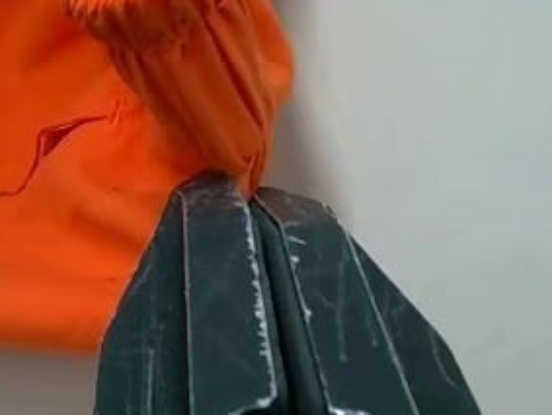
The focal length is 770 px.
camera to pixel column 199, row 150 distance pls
approximately 8.7cm
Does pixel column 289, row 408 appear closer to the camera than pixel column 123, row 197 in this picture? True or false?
true
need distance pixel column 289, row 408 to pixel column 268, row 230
approximately 1.8cm
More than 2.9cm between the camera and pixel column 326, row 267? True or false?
true
